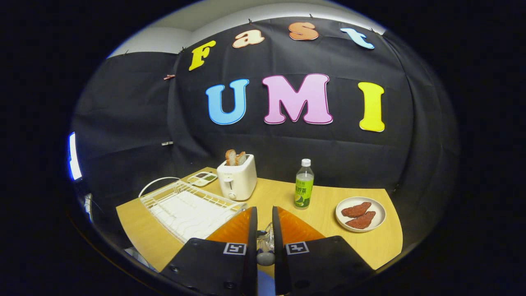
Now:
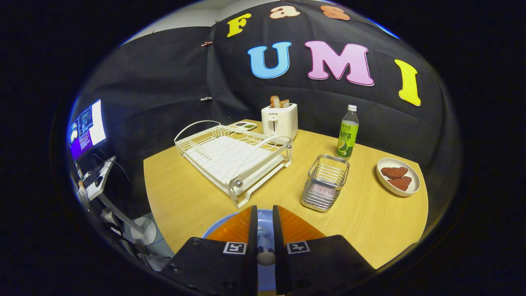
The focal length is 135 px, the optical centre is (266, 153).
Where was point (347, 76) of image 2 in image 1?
[304, 117]
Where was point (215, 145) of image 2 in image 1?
[178, 201]
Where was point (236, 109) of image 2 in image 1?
[197, 155]
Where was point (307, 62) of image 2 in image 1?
[264, 103]
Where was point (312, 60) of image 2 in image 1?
[269, 102]
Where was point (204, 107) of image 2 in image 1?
[167, 152]
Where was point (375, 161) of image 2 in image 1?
[335, 203]
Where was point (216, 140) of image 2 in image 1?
[178, 195]
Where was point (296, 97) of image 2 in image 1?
[254, 144]
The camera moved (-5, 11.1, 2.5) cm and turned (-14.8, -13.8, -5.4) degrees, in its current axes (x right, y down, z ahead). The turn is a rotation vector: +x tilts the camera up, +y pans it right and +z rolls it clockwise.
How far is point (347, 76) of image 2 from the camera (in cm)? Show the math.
Same point in image 1: (304, 117)
Lens distortion: too large to triangulate
Estimated depth ≈ 45.1 cm
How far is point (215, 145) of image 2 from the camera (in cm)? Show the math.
Same point in image 1: (178, 201)
Lens distortion: too large to triangulate
Estimated depth ≈ 55.6 cm
